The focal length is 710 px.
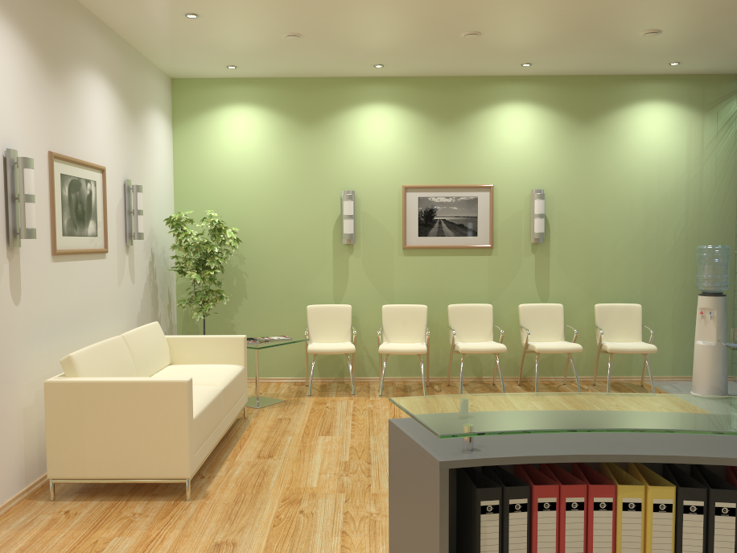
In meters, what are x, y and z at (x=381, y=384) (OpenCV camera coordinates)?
(0.13, 1.10, 7.24)

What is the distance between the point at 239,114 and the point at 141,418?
4412 millimetres

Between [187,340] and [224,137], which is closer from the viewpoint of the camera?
[187,340]

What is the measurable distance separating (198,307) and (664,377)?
206 inches

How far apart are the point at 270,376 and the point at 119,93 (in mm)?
3402

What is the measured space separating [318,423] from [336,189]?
2819 mm

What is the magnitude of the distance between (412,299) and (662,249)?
2.80 m

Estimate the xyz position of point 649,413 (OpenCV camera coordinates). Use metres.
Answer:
(0.69, 0.34, 1.77)

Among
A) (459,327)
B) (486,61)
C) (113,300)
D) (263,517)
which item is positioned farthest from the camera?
(459,327)

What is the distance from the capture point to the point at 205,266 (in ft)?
24.1

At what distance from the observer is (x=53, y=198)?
15.7 ft

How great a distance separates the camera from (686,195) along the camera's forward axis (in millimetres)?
7860

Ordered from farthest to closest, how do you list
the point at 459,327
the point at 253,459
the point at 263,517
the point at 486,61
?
1. the point at 459,327
2. the point at 486,61
3. the point at 253,459
4. the point at 263,517

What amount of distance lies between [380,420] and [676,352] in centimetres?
375

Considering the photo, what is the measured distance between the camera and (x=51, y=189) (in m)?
4.77

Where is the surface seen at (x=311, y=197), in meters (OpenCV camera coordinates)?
(-0.62, -0.87, 7.86)

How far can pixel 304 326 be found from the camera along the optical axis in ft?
26.0

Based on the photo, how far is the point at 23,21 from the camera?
175 inches

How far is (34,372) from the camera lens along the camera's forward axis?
178 inches

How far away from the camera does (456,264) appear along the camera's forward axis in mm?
7892

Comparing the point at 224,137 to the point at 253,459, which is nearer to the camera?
the point at 253,459

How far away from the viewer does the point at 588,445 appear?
5.57ft

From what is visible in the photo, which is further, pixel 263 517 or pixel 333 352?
pixel 333 352
